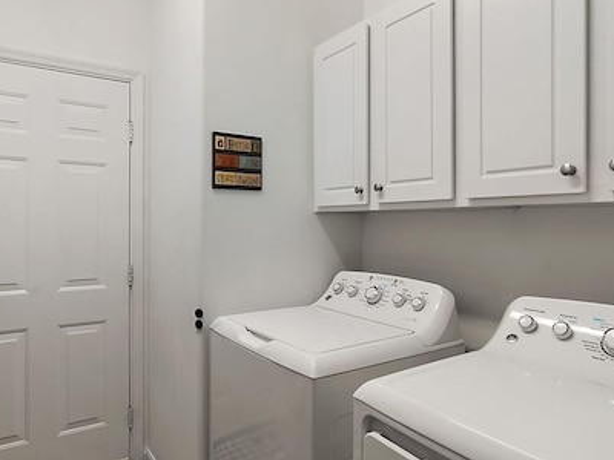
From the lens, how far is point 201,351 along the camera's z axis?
1.79 meters

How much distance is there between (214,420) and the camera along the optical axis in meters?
1.69

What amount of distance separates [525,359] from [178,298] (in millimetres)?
1343

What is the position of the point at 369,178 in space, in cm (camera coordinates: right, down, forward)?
(24, -20, 174)

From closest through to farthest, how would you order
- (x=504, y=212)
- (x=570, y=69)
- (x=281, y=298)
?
(x=570, y=69) < (x=504, y=212) < (x=281, y=298)

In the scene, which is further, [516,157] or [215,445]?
[215,445]

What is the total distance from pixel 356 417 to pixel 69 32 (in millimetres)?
2188

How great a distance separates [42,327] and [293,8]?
192cm

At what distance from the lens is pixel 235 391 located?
1.54 metres

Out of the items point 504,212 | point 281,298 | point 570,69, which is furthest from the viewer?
point 281,298

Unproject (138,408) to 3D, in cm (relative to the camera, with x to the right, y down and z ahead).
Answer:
(-90, 95, 234)

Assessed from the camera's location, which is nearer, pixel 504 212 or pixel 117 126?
pixel 504 212

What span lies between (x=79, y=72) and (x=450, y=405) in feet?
7.15

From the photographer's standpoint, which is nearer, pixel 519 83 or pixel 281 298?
pixel 519 83

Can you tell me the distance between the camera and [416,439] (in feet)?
3.09

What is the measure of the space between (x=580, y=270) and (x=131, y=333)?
2027mm

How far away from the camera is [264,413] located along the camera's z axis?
1379 millimetres

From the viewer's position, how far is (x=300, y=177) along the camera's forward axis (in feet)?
6.55

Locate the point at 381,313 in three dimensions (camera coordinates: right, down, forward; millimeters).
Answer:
(270, 307, 1679)

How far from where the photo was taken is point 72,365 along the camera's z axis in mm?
2170

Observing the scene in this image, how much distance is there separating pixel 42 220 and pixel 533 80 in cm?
209

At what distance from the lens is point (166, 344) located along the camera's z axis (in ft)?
6.85

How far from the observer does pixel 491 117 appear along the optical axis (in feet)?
4.32
